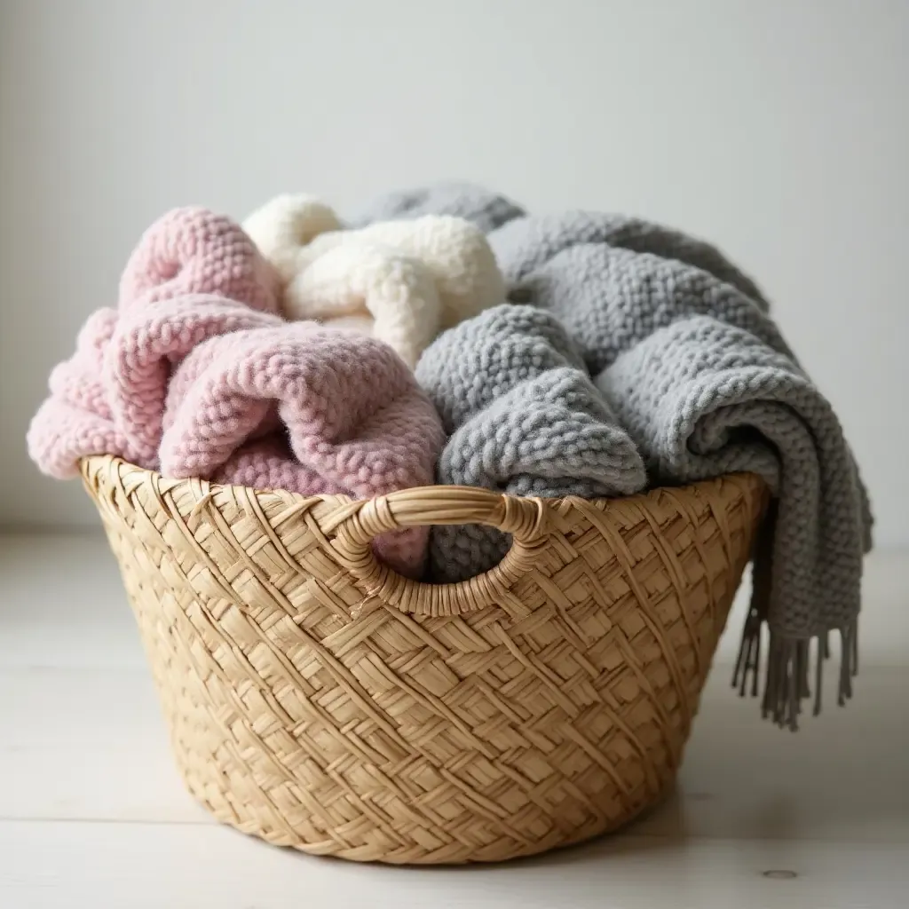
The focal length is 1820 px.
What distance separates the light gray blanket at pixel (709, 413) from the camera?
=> 4.1 feet
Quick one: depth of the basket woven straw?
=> 3.9 feet
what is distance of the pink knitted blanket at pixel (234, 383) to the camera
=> 3.8 feet
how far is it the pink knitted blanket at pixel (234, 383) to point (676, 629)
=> 1.2 feet
